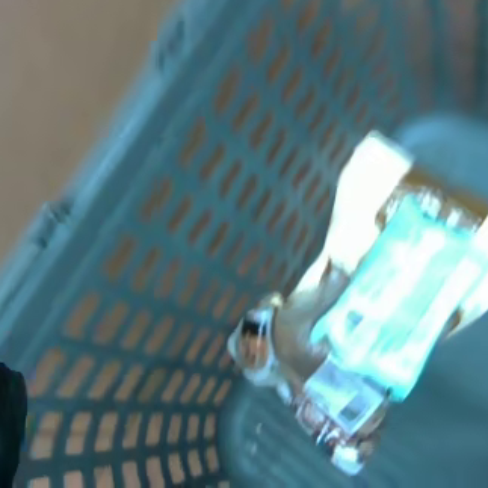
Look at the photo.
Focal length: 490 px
Operator: Would moving the gripper 40 centimeters in its pointing direction leave it still before the shiny pouch at (413,299)? True or false?
Robot: False.
Operator: Relative to the gripper, is the basket at (148,203) on the left? True or false?
Robot: True.
Operator: Must the jaws be moved left so they line up with the shiny pouch at (413,299)? True or false?
Robot: False.
Operator: Please report the distance between the lens and the basket at (148,203).
Robot: Estimated at 25.8 centimeters.
